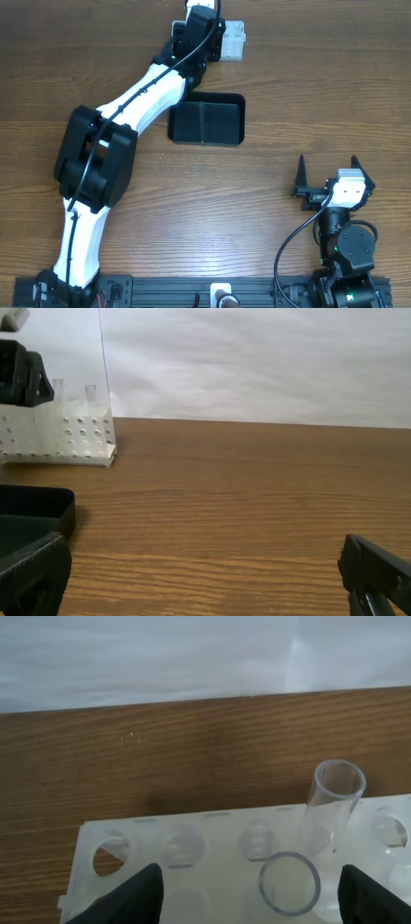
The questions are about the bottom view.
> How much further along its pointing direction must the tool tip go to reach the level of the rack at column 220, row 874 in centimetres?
1.3 centimetres.
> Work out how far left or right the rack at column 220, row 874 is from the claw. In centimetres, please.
Left by 1.2 centimetres.
